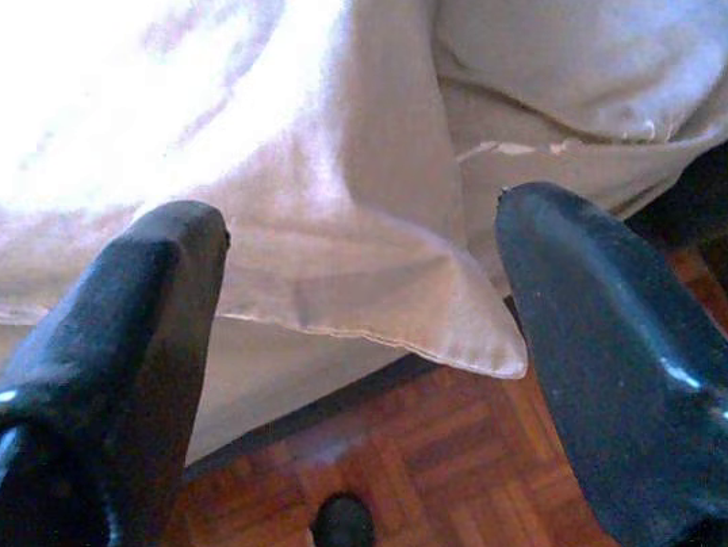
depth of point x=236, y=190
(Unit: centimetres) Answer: around 16.3 centimetres
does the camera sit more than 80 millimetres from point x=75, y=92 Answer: yes
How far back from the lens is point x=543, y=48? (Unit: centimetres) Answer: around 29.4 centimetres
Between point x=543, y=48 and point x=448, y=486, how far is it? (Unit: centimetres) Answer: around 59.8 centimetres
